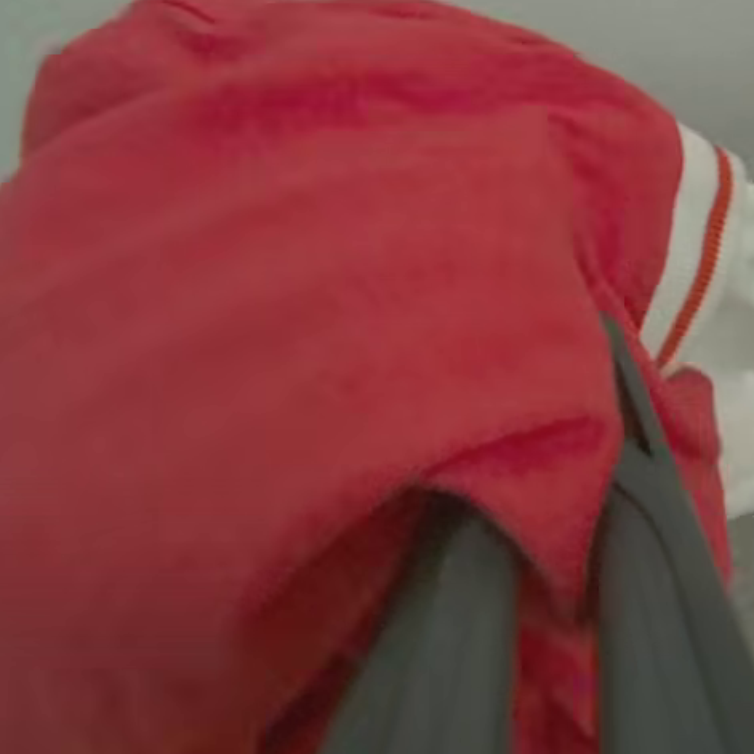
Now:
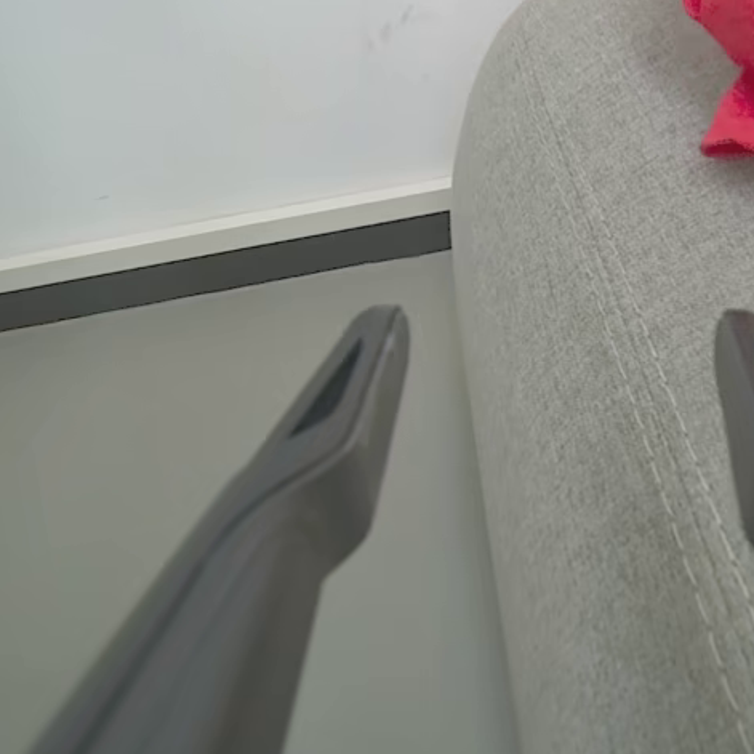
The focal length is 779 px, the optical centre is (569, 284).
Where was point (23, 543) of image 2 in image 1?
out of view
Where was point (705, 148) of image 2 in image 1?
out of view
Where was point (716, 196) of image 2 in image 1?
out of view
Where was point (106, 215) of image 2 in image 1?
out of view
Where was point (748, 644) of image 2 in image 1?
out of view
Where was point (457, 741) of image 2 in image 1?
out of view
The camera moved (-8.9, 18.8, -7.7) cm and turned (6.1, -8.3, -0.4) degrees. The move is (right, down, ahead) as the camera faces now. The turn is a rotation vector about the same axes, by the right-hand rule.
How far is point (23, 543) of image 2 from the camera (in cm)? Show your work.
In image 1: out of view, so can't triangulate
Depth by eye ≈ 50.7 cm
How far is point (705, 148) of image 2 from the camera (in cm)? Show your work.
In image 1: out of view, so can't triangulate
Depth by eye ≈ 18.6 cm
